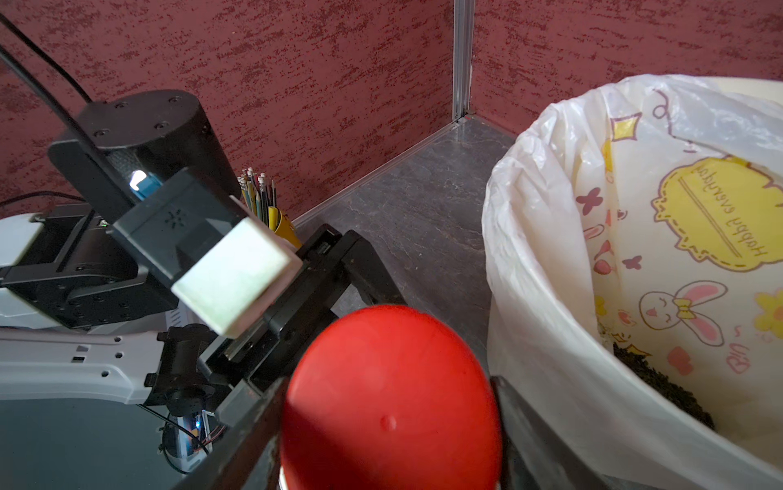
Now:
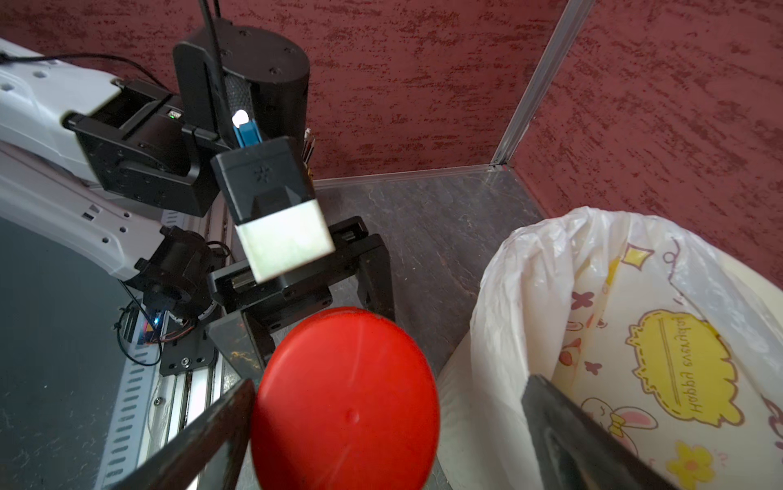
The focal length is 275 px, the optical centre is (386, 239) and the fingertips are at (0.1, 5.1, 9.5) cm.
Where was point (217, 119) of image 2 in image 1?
[130, 199]
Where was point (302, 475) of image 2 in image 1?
out of view
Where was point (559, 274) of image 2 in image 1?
[552, 185]
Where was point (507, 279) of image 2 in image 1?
[498, 215]
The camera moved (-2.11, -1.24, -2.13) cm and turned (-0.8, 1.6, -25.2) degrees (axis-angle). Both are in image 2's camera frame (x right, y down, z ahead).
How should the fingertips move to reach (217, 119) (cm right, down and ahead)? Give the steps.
Same point in image 1: (130, 199)
Lens distortion: small
Corrected for the turn = (130, 199) rotated by (0.8, -1.6, 25.2) degrees = (158, 84)
Shift in x = 158 - 217 = -59 px
Pixels from centre = 158 - 386 = -228 px
Depth = (focal length * move right - pixels from centre * move ahead) / shift = (275 * (-2.11) - (-228) * (-2.13)) / (-59) = (-580.25 - 485.64) / (-59) = -1065.89 / (-59) = 18.1 cm
Right of the camera: about -11.2 cm
Down from the camera: about -7.4 cm
Offset = (right, down, depth) - fingertips = (-11.2, -7.4, 18.1) - (0.1, 5.1, 9.5) = (-11.3, -12.5, 8.6) cm
Would the fingertips close on that exact spot? no
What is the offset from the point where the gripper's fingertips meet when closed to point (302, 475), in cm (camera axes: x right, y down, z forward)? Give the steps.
Same point in image 1: out of view, so can't triangulate
Estimated depth: about 8.2 cm
Right of the camera: about -2.5 cm
Down from the camera: about 6.5 cm
Offset = (right, down, depth) - fingertips = (-2.5, 6.5, 8.2) - (0.1, 5.1, 9.5) = (-2.6, 1.4, -1.3) cm
Would the fingertips close on that exact spot? maybe
